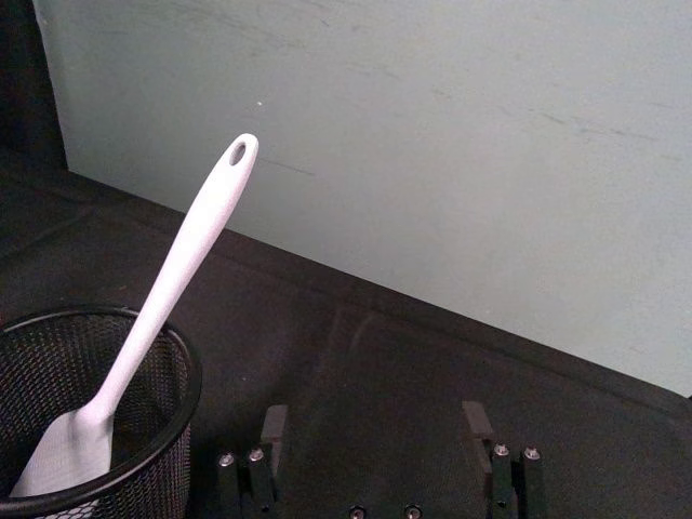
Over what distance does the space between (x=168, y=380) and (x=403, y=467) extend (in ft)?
0.54

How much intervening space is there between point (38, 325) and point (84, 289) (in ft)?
0.68

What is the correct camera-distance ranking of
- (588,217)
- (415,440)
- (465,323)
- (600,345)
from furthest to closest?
1. (600,345)
2. (588,217)
3. (465,323)
4. (415,440)

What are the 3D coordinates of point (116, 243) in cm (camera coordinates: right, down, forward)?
(-21.8, -1.6, 40.3)

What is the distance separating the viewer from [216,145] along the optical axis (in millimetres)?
752

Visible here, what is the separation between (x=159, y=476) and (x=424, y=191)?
57.1cm

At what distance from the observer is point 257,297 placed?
0.38m

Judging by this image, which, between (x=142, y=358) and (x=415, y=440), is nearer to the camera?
(x=142, y=358)

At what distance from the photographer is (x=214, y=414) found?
28.5 cm

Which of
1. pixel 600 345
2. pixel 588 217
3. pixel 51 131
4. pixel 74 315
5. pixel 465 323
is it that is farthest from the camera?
pixel 51 131

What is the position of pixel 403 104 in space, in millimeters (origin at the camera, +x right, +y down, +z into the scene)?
(83, -223, 606)

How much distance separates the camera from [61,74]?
77.8 centimetres

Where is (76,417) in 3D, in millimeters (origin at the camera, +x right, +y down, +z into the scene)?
(-127, 75, 199)

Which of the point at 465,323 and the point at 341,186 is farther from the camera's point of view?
the point at 341,186

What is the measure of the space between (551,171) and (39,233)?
0.61m

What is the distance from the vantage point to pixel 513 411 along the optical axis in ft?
1.06

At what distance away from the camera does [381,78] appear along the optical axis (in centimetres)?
59.7

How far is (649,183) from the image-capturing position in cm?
55.2

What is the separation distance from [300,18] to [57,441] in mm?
582

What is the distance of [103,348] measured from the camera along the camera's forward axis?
20.0 centimetres

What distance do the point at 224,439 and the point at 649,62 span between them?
0.59 meters

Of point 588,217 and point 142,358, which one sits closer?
point 142,358

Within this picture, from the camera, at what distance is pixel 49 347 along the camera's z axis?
7.39 inches
